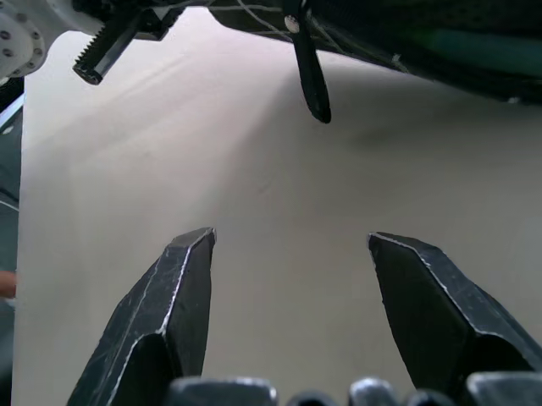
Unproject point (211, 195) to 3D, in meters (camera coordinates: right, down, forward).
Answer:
(-0.032, -0.004, 0.192)

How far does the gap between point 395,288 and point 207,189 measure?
0.134 metres

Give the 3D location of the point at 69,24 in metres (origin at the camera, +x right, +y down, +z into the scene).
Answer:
(-0.119, -0.108, 0.200)

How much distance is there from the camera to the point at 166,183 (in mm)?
213

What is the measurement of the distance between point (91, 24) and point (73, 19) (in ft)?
0.039

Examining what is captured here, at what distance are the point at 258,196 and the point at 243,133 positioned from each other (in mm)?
55

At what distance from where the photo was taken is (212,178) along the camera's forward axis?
7.87 inches

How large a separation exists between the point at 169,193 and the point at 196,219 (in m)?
0.034

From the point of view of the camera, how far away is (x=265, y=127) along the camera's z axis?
207mm

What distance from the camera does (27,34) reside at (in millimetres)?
207

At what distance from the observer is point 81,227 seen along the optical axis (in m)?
0.220

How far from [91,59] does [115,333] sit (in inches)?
5.52

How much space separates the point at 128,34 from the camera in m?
0.162

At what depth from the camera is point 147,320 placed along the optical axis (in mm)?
60

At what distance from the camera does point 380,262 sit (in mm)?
94

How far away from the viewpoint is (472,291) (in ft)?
0.215

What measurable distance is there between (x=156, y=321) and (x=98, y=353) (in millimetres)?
11

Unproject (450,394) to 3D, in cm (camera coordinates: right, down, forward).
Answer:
(3.5, 3.7, 6.3)
